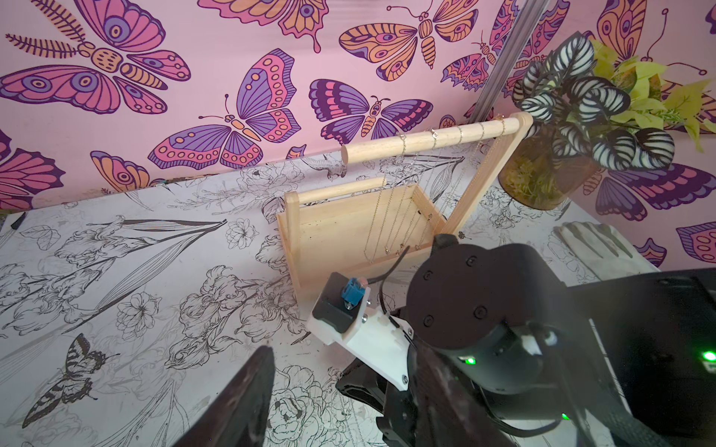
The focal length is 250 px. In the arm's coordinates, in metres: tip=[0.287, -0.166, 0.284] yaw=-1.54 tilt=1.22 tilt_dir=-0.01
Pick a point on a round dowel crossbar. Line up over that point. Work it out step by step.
Round dowel crossbar: at (381, 148)
Going straight down, the gripper lands at: (322, 433)
Error right in the picture ≈ 0.037 m
Error up in the picture ≈ 0.187 m
Picture right, in the arm's axes = (cos(yaw), sin(yaw)) = (cos(-1.54), sin(-1.54)) = (0.031, -1.000)
Picture up, in the arm's axes = (-sin(yaw), cos(yaw)) = (1.000, 0.031)
Move = error right × picture right + error up × picture up = 0.037 × (0.031, -1.000) + 0.187 × (1.000, 0.031) = (0.188, -0.031) m
Goal = tip + move = (0.287, -0.166) + (0.188, -0.031) = (0.475, -0.197) m
Distance to move = √(0.188² + (-0.031)²) = 0.191 m
Lined up already (within 0.02 m)? 0.191 ≥ 0.02, so no
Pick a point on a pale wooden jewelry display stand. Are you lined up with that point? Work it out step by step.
Pale wooden jewelry display stand: at (324, 231)
Going straight down, the gripper lands at: (322, 433)
Error right in the picture ≈ -0.015 m
Error up in the picture ≈ 0.279 m
Picture right, in the arm's axes = (cos(yaw), sin(yaw)) = (cos(-1.54), sin(-1.54)) = (0.031, -1.000)
Picture up, in the arm's axes = (-sin(yaw), cos(yaw)) = (1.000, 0.031)
Move = error right × picture right + error up × picture up = -0.015 × (0.031, -1.000) + 0.279 × (1.000, 0.031) = (0.279, 0.024) m
Goal = tip + move = (0.287, -0.166) + (0.279, 0.024) = (0.566, -0.142) m
Distance to move = √(0.279² + 0.024²) = 0.280 m
Lined up (within 0.02 m)? 0.280 ≥ 0.02, so no
